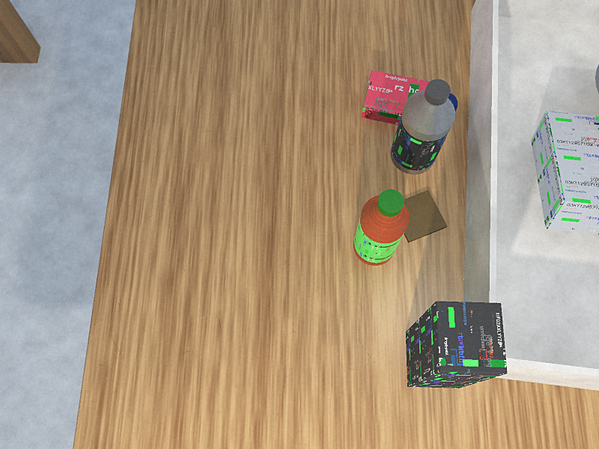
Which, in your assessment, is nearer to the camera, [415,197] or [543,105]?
[415,197]

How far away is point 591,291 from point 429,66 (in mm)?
423

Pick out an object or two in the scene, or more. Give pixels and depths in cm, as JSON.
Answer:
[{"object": "box", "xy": [388, 96], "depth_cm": 89.1}]

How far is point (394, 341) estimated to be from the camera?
791mm

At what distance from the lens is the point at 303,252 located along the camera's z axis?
32.89 inches

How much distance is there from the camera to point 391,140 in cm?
89.7

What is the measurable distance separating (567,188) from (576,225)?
0.06 metres

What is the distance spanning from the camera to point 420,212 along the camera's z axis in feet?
2.79

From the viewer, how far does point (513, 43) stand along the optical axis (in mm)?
954

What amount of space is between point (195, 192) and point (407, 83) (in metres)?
0.37

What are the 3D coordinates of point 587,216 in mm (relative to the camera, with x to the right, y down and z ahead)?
(378, -10, 762)

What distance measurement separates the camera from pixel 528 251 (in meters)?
0.83

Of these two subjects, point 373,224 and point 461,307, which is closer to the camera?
point 461,307

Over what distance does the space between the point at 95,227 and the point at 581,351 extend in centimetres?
140.4

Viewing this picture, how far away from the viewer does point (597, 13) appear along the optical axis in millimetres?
941

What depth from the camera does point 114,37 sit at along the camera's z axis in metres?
2.00

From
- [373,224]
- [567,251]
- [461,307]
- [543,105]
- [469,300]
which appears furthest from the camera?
[543,105]

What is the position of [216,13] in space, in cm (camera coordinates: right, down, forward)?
(-14.0, -35.7, 98.1)
